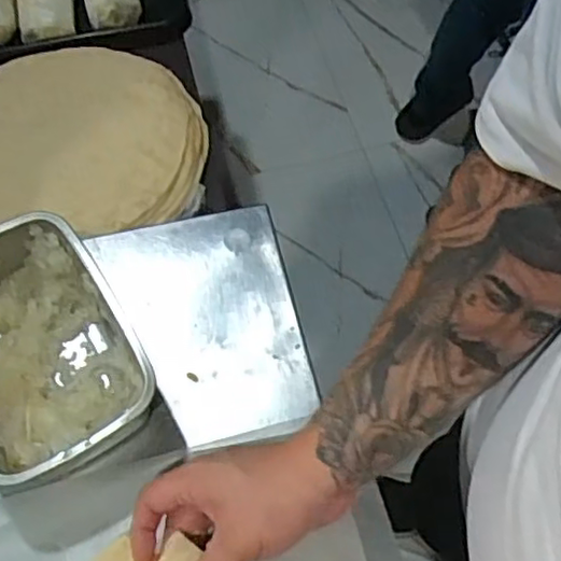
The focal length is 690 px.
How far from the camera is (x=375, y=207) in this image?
1537 mm

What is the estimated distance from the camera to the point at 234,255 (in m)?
0.588

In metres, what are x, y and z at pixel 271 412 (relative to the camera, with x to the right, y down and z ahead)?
(-0.007, 0.104, 0.541)

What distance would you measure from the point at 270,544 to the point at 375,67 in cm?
148.8

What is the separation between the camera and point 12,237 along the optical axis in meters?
0.511

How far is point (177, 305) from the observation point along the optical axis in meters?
0.570

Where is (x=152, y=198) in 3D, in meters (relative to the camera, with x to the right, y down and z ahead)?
(-0.123, -0.079, 0.660)

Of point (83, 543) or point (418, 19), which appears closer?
point (83, 543)

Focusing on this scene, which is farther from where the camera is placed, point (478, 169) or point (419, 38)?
point (419, 38)

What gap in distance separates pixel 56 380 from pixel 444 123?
1313 mm

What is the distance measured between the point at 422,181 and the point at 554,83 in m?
1.277

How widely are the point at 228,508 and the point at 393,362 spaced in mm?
127

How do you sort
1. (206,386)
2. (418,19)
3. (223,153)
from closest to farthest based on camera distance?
(206,386) → (223,153) → (418,19)

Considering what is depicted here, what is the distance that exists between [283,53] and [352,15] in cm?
19.7

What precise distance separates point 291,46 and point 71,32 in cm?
104.7

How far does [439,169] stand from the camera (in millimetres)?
1591

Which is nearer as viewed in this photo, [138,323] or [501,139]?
[501,139]

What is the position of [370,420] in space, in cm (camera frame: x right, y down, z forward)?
(5.1, 7.9, 39.3)

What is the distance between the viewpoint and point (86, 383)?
52.7 cm

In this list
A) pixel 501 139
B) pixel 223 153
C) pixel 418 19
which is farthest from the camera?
pixel 418 19

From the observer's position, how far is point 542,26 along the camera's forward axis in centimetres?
33.1

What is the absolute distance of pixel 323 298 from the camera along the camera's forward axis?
1.400 meters

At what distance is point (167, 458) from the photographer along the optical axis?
0.507 m
